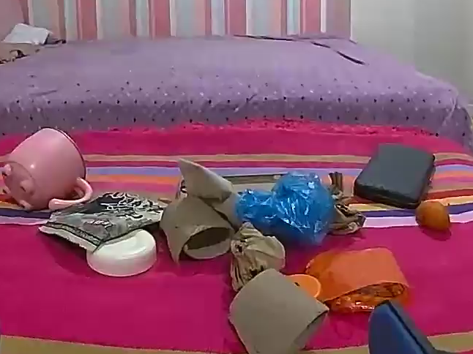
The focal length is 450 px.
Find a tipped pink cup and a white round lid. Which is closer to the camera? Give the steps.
Tipped pink cup: pixel (42, 167), depth: about 45.5 cm
White round lid: pixel (122, 257), depth: about 36.2 cm
Comparison: 36.2 < 45.5
Closer: white round lid
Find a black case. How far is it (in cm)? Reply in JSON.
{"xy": [393, 175], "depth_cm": 48.9}
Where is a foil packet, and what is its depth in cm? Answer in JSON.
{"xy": [99, 219], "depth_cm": 40.4}
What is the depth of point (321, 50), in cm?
190.7
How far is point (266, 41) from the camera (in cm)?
232.4
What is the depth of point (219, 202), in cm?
38.9
